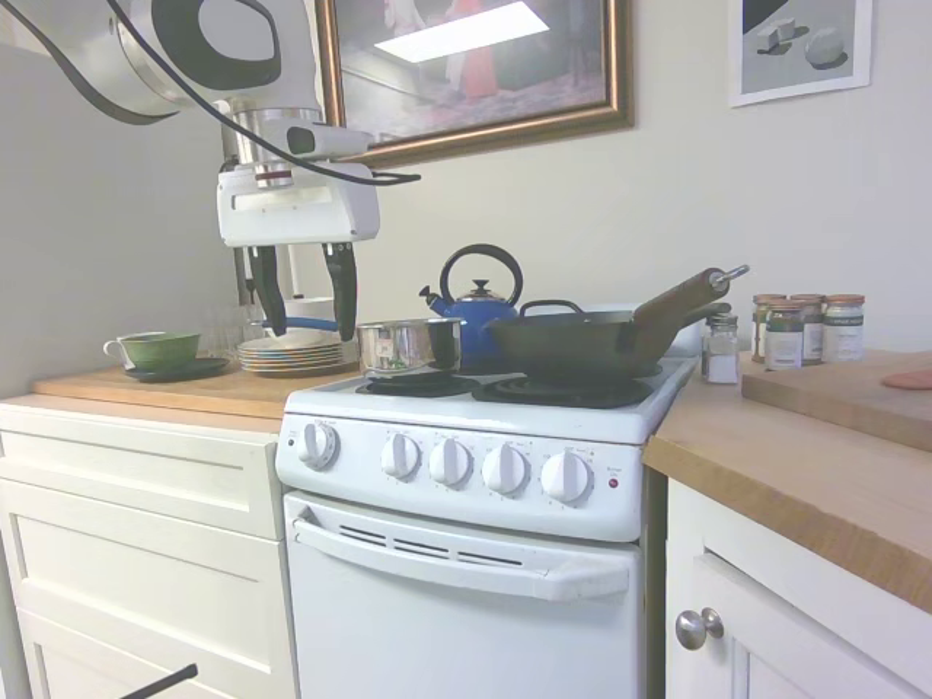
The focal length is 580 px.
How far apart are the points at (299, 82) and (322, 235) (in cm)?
14.2
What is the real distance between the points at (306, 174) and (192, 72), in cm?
12.2
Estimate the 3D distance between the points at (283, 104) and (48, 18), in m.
0.184
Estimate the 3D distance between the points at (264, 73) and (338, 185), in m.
0.107
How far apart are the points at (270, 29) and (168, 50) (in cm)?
8.9
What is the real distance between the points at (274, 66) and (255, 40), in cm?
2.5
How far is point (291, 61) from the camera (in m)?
0.530
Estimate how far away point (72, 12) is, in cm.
47.4
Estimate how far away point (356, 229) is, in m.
0.536
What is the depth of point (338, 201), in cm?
53.7
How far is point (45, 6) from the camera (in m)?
0.458
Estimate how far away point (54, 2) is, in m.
0.461
